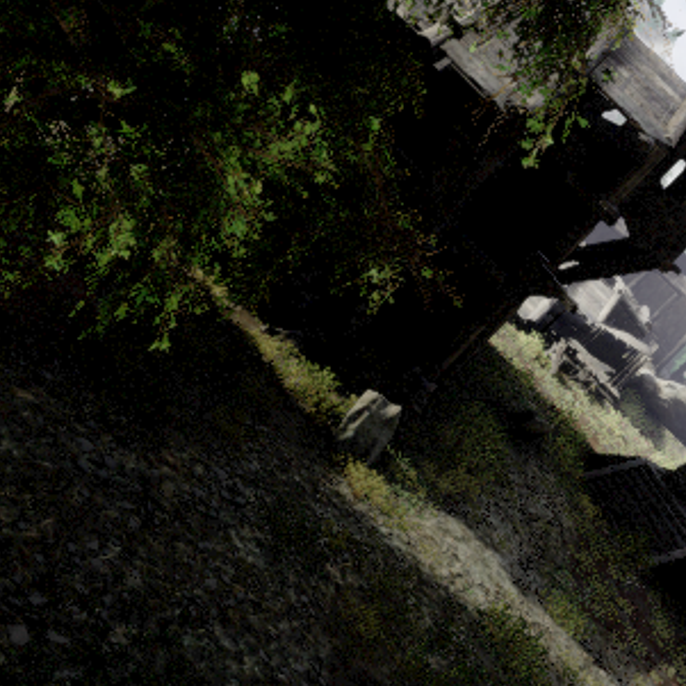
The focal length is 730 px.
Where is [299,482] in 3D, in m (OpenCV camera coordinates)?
(-0.74, 2.50, 12.47)

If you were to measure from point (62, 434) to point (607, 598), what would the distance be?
1469 cm

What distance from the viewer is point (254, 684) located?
8161mm

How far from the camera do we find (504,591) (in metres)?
14.6

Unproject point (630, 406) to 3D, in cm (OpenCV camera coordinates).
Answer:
(1444, 346, 3629)

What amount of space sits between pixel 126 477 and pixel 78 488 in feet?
2.70

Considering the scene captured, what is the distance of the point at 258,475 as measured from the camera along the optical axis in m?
11.8

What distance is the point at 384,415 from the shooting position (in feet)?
48.8

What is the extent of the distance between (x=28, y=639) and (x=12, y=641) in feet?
0.50

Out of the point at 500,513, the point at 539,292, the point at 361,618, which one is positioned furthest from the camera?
the point at 500,513

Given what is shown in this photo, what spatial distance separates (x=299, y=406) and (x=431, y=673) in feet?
20.8

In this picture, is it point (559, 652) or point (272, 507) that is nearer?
point (272, 507)

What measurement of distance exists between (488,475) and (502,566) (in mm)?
3829

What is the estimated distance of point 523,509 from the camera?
746 inches

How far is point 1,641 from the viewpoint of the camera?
6.56 m

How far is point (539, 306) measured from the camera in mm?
33515

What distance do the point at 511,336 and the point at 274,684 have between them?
24580 millimetres

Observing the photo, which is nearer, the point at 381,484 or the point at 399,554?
the point at 399,554

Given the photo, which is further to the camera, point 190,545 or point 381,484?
point 381,484

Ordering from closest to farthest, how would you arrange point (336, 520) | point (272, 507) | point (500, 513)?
1. point (272, 507)
2. point (336, 520)
3. point (500, 513)

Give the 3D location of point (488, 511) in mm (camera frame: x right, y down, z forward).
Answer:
(3612, 4252, 17461)

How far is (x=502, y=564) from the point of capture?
15.5 m

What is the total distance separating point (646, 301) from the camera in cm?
4746
